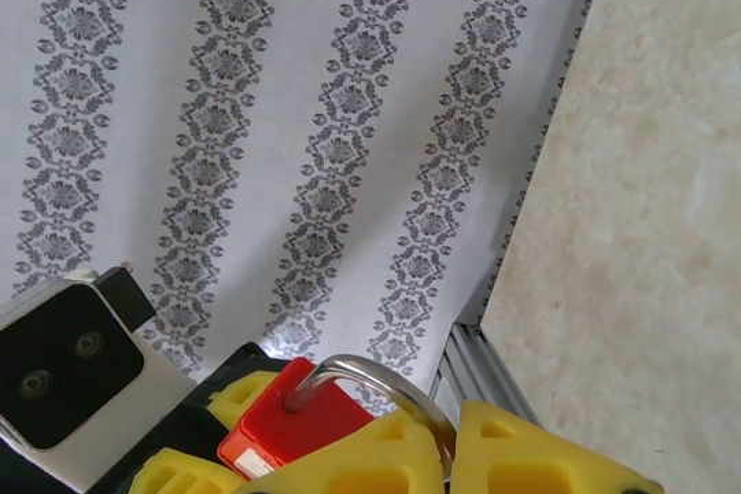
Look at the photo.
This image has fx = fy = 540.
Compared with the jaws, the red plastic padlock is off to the left.
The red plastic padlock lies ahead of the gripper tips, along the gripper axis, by 22 millimetres.
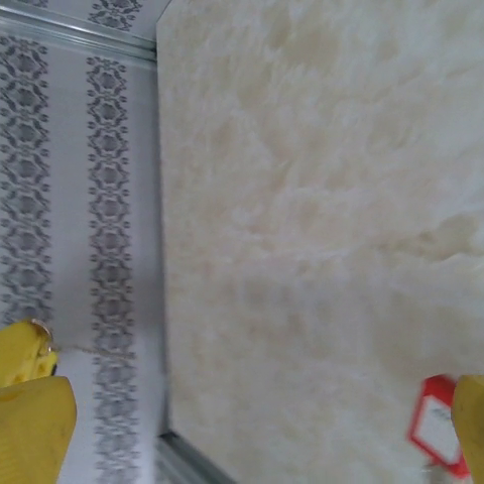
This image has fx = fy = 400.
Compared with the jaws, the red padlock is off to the right.
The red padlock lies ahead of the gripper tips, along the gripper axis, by 98 millimetres.
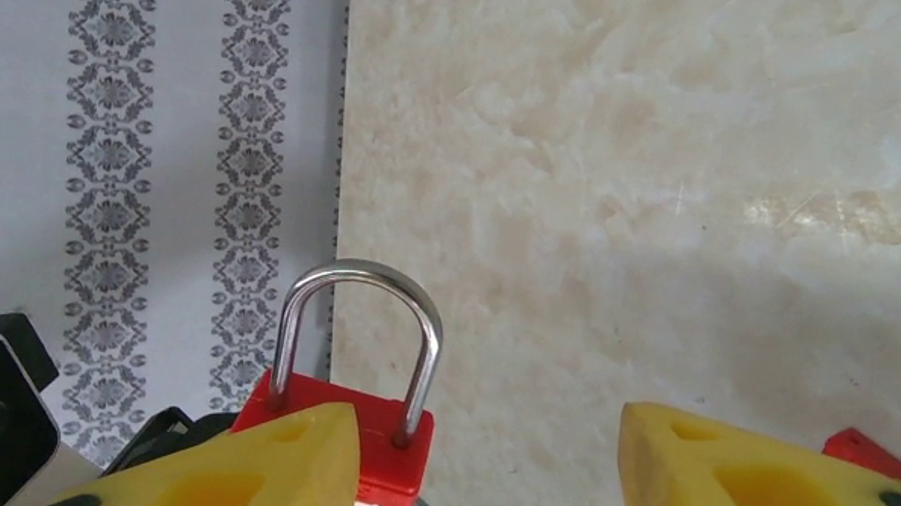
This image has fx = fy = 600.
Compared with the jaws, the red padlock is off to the left.
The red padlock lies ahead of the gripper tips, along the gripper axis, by 21 millimetres.
